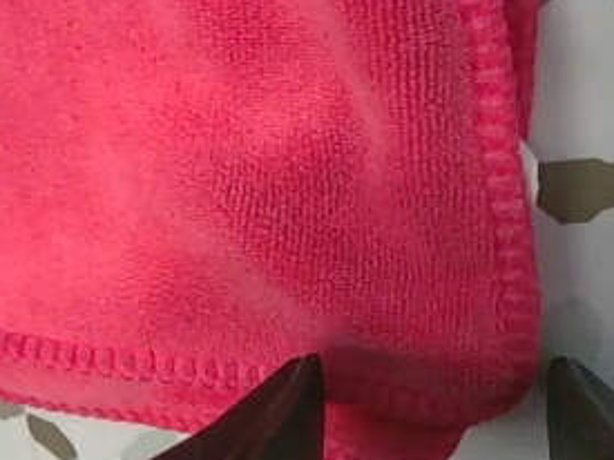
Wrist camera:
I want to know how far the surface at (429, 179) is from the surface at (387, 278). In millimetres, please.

19 millimetres.

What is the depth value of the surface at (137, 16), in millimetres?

149 millimetres.

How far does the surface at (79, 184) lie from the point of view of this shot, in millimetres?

165 millimetres.

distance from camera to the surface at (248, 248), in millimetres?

153 millimetres.

